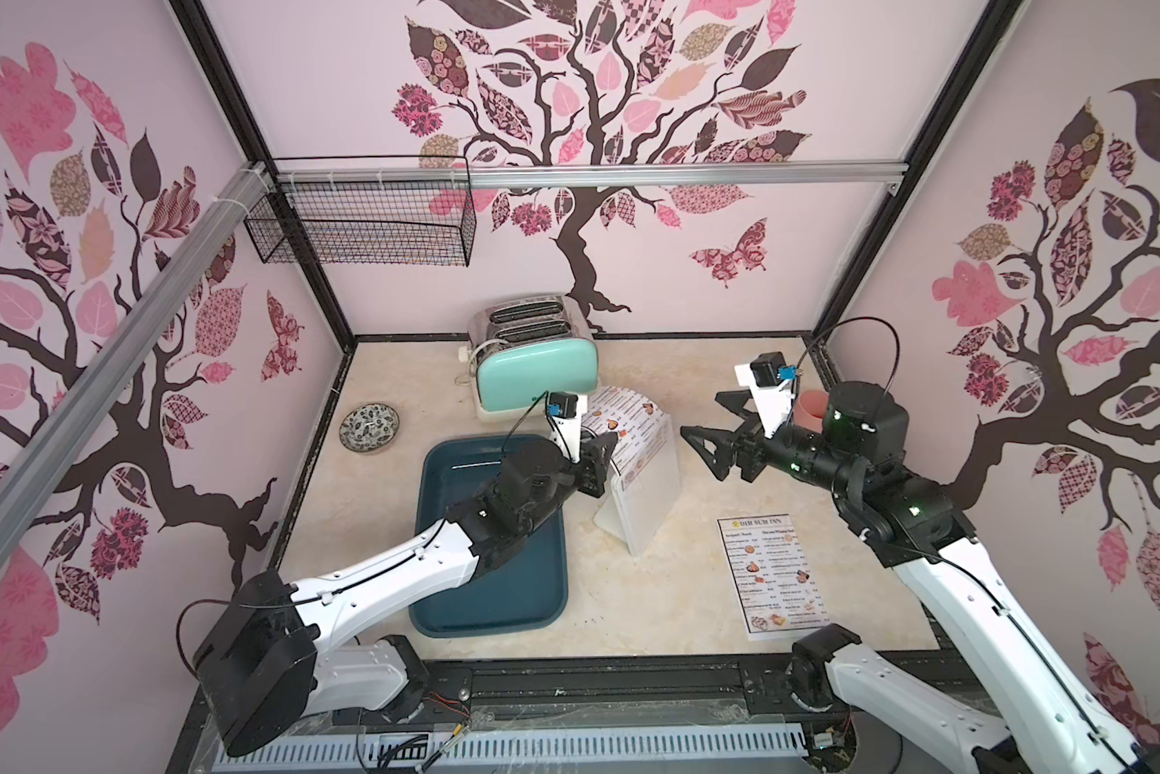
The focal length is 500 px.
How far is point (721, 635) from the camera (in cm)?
81.0
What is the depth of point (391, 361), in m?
1.205
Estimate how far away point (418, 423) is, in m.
1.079
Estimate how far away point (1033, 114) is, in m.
0.828
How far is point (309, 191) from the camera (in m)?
0.938
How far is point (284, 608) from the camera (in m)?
0.450
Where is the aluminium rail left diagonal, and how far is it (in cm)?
(205, 247), 74.0 cm
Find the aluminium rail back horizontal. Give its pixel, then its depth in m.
(443, 169), 0.941 m
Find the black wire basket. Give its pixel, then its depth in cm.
(348, 212), 97.1 cm
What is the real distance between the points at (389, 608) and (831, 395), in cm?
48.6
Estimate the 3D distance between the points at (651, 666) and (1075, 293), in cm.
79.2
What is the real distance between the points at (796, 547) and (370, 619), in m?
0.736
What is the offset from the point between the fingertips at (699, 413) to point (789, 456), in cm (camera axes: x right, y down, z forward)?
7.5, 4.2, -10.1
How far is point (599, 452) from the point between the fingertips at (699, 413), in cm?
14.4
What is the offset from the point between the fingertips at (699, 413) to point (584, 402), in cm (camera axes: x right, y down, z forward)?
-15.1, -1.4, 1.0
